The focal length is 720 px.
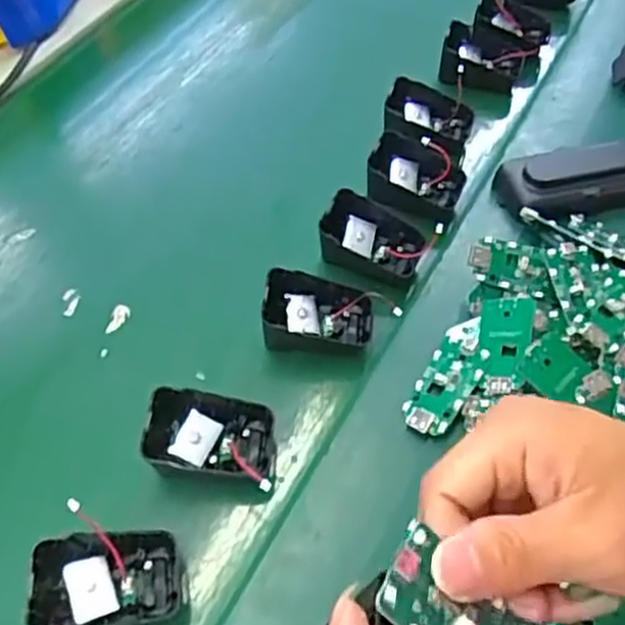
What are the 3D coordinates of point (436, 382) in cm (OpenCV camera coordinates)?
(7.3, 4.0, 42.7)

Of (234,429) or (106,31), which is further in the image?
(106,31)

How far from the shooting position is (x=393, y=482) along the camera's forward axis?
0.407 meters

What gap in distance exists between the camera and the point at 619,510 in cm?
24.4

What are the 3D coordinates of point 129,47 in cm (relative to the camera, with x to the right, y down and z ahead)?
(-21.8, -31.6, 83.1)

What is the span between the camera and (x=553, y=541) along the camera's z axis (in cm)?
24.3

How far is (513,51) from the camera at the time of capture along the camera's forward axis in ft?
1.915

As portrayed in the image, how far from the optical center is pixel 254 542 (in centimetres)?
39.1

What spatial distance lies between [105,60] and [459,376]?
0.583 m

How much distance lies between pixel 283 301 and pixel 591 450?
0.750ft

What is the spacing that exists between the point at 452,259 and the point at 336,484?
0.169 meters

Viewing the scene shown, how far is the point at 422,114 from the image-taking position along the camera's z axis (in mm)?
553

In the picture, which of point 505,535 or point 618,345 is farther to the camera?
point 618,345

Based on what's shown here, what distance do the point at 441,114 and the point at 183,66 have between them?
9.18 inches

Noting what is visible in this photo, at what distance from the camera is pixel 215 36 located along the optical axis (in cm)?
63.2

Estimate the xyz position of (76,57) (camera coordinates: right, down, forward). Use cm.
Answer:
(-23.3, -25.2, 69.1)

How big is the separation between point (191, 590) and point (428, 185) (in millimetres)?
304

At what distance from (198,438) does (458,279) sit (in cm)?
19.1

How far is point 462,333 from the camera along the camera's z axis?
0.440m

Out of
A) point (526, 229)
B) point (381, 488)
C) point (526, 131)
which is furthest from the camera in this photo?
point (526, 131)

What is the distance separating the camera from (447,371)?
426mm

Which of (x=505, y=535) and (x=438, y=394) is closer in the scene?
(x=505, y=535)

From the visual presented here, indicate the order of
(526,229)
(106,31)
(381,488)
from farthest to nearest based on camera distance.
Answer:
1. (106,31)
2. (526,229)
3. (381,488)
